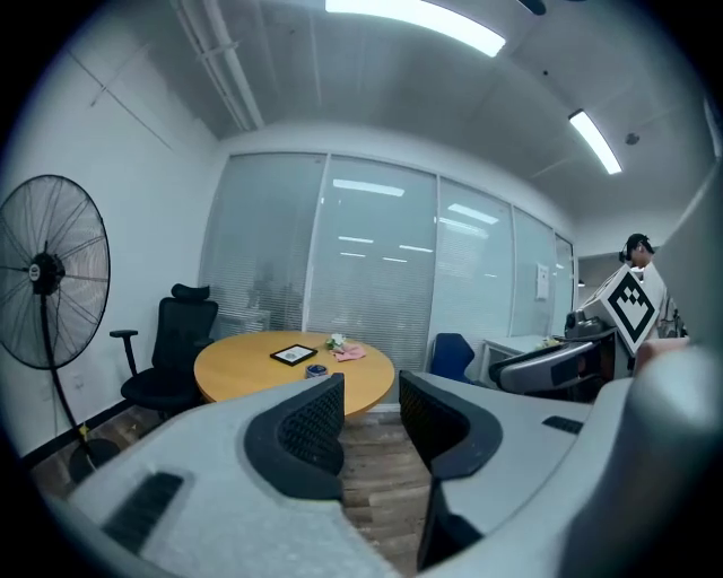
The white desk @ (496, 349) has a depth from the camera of 1341 millimetres.
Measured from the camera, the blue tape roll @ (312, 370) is 624 millimetres away.
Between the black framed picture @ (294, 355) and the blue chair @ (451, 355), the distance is 1239 millimetres.
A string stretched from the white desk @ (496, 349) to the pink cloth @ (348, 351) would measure 1416 millimetres.
